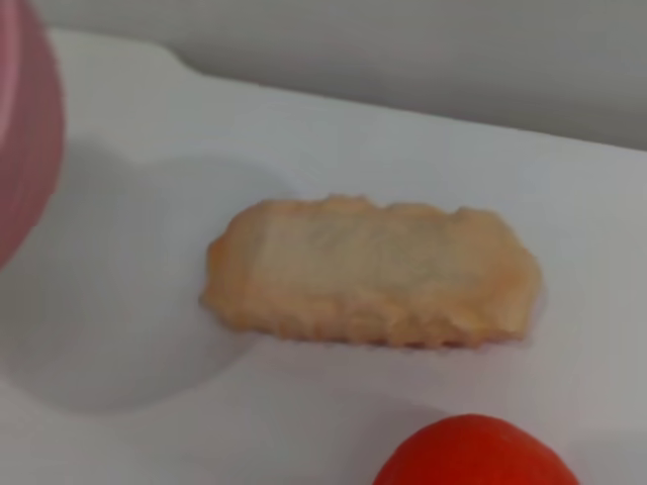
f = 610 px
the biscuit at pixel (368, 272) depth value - 26.3 centimetres
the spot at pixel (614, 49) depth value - 32.6 centimetres
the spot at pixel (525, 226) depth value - 31.6 centimetres
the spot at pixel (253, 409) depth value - 26.5 centimetres
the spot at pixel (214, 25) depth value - 41.1 centimetres
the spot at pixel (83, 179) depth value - 36.2 centimetres
